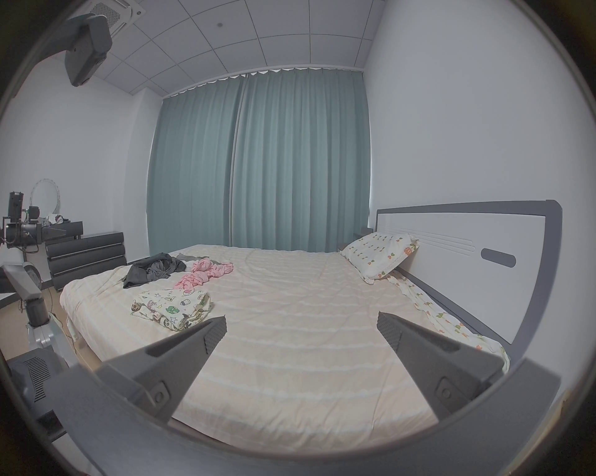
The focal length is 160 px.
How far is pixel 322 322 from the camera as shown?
506mm

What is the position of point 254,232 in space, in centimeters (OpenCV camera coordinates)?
(-52.4, -7.5, 191.1)

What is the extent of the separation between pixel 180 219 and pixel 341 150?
2.32 m

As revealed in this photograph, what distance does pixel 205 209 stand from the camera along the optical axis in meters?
1.91

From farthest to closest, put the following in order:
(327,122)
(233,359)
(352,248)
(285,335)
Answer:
(327,122) > (352,248) > (285,335) > (233,359)

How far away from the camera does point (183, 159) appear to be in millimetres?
1857

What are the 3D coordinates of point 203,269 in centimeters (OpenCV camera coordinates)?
(-53.1, 17.2, 82.4)

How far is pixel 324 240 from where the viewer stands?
1.88m

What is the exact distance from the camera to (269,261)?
3.973 feet

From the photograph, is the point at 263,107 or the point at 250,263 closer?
the point at 250,263

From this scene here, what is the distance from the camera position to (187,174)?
188.0cm

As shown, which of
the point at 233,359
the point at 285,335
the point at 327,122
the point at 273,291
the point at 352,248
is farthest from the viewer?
the point at 327,122

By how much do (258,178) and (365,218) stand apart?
137.9cm

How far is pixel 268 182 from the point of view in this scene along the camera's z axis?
1.83 meters

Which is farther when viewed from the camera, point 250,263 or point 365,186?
point 365,186

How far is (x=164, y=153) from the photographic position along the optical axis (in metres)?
1.87

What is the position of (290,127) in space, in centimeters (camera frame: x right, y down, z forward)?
(-8.9, -134.9, 171.9)

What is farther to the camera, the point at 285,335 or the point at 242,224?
the point at 242,224

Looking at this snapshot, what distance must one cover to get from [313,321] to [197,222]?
2062 millimetres

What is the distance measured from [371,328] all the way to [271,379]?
1.146 feet

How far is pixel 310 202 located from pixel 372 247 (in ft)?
3.07

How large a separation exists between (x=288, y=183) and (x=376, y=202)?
3.309 feet

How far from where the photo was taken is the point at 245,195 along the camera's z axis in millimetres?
1860
